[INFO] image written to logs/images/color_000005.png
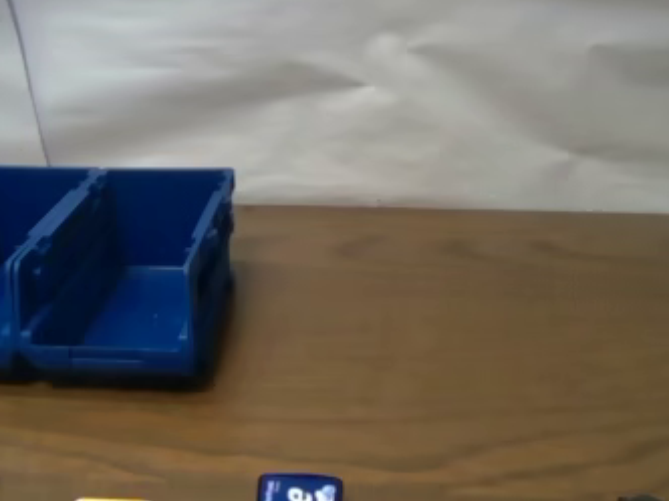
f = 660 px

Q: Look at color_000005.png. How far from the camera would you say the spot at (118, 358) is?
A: 359 mm
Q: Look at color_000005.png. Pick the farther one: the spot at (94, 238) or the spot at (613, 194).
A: The spot at (613, 194)
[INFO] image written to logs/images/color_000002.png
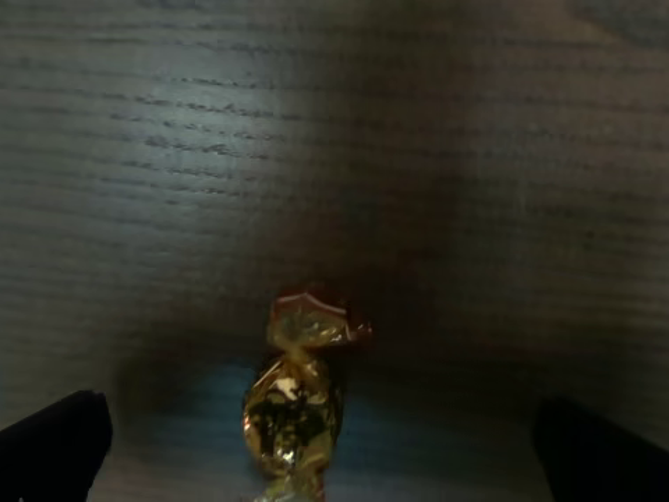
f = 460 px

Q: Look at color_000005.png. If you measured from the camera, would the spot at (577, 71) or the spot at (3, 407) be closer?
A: The spot at (3, 407)
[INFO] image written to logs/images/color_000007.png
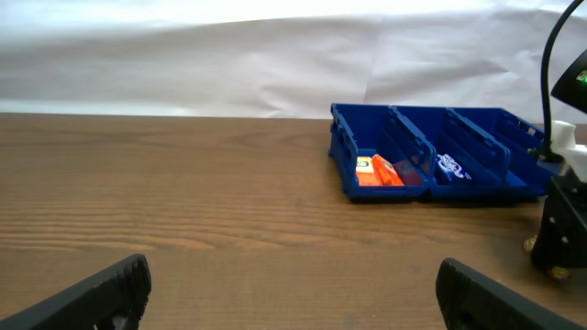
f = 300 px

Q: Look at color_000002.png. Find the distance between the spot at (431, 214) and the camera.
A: 92 mm
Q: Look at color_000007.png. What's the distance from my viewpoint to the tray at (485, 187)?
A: 388 mm
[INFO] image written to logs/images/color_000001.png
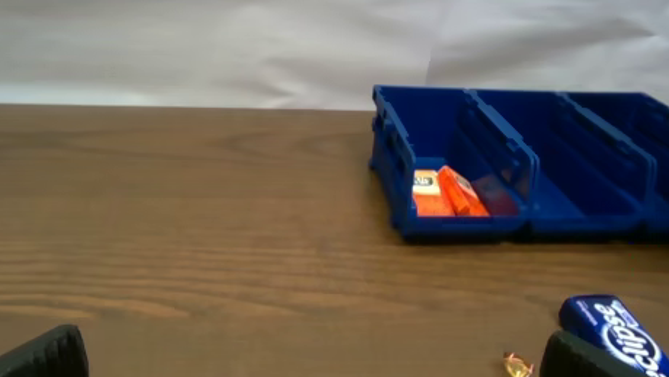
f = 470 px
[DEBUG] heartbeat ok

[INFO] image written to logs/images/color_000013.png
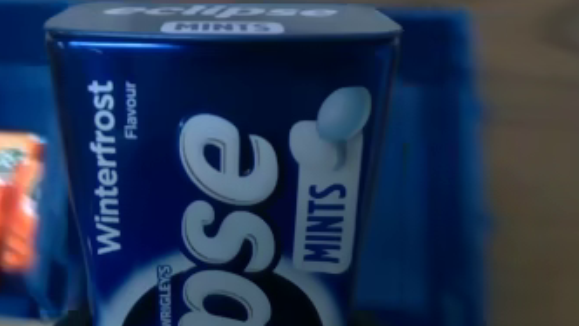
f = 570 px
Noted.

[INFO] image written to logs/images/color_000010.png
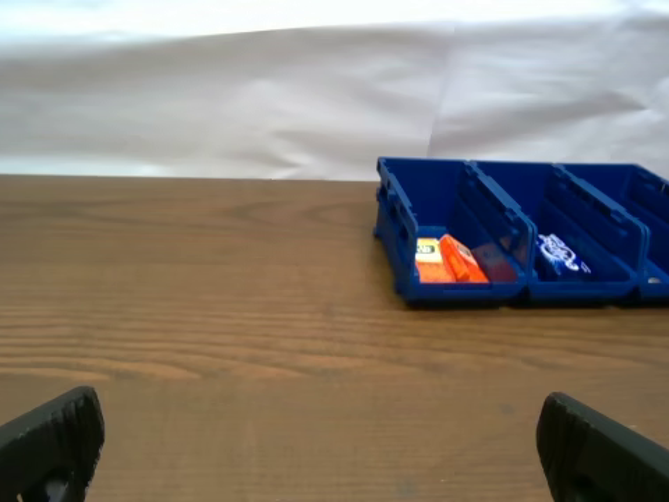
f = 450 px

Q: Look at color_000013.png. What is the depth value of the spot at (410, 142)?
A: 350 mm
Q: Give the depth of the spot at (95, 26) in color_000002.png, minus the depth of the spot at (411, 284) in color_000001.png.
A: -277 mm
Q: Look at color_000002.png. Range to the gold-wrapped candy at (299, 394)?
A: 89 mm
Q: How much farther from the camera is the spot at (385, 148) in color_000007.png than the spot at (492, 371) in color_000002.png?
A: 384 mm
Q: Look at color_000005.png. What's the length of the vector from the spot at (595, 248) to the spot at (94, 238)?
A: 400 mm
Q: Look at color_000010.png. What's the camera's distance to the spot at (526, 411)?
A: 316 mm
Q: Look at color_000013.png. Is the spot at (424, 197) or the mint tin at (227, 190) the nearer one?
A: The mint tin at (227, 190)
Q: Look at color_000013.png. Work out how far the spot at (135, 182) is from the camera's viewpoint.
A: 62 mm
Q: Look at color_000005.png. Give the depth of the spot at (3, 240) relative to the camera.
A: 498 mm
